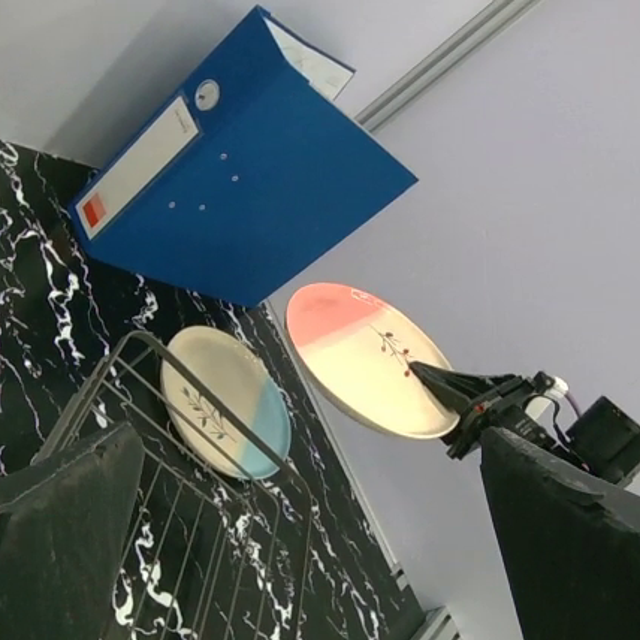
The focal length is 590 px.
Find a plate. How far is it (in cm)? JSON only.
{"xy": [356, 344], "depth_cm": 61.3}
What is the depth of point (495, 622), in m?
0.878
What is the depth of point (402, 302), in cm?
92.0
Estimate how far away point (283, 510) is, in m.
0.720
